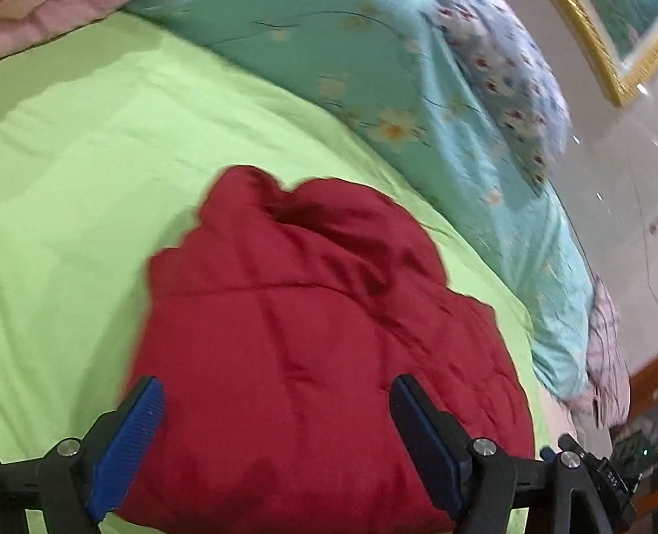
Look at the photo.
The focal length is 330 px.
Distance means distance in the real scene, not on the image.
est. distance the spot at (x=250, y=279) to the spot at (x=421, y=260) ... 6 in
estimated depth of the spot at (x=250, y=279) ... 8 in
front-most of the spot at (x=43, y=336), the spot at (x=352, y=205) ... The spot at (x=43, y=336)
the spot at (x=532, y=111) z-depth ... 24 in
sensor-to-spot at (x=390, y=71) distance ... 21 in
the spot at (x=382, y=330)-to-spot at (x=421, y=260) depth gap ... 2 in
